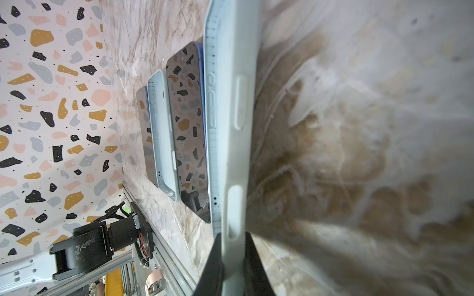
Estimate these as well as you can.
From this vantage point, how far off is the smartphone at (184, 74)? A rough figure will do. 15 cm
